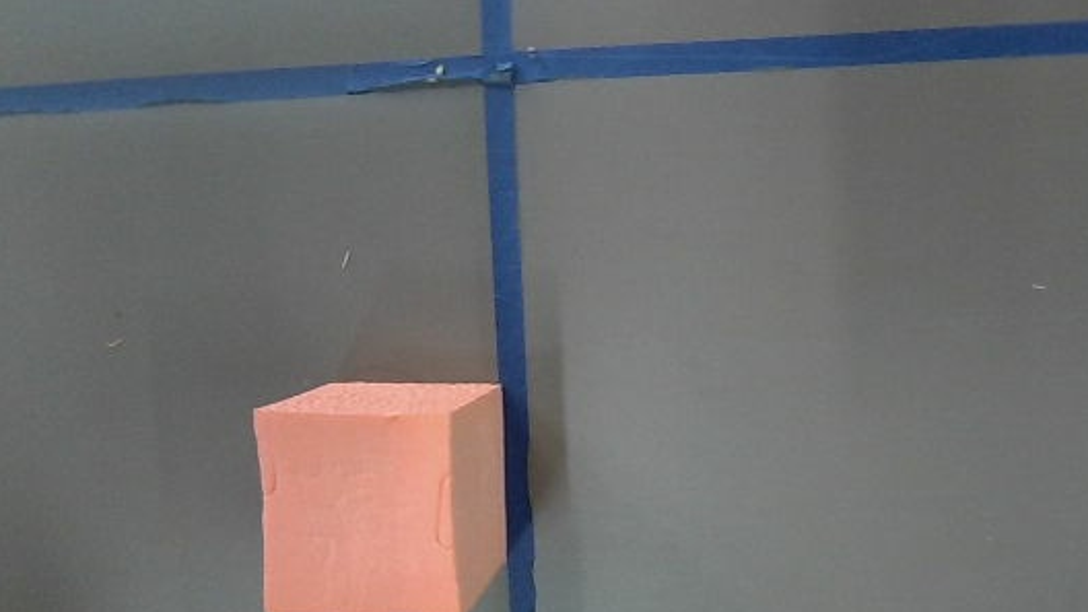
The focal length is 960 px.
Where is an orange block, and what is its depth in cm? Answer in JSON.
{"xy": [386, 505], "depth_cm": 27.0}
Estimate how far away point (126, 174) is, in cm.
32.0
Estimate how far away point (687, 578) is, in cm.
33.1
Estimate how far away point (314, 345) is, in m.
0.33
